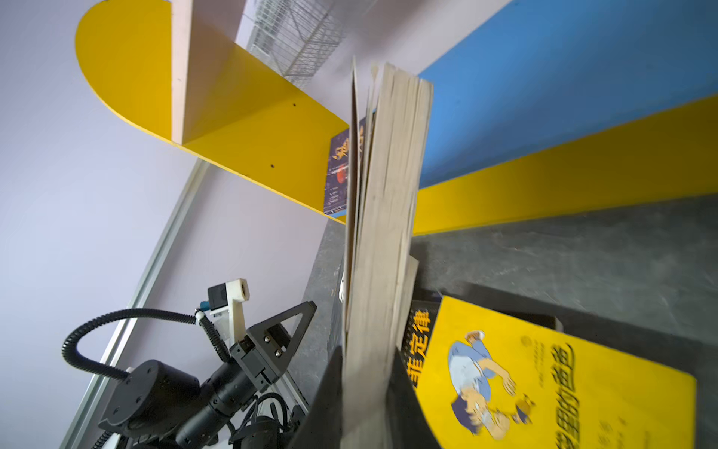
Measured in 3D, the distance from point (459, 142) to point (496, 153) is fifty-two millimetres.
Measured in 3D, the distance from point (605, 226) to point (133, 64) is six hundred twelve millimetres.
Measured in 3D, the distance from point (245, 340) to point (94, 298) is five hundred nine millimetres.
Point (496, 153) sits two hundred thirty-nine millimetres from the camera.
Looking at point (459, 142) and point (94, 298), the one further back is point (94, 298).
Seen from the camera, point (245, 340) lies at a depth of three hundred twenty-six millimetres.
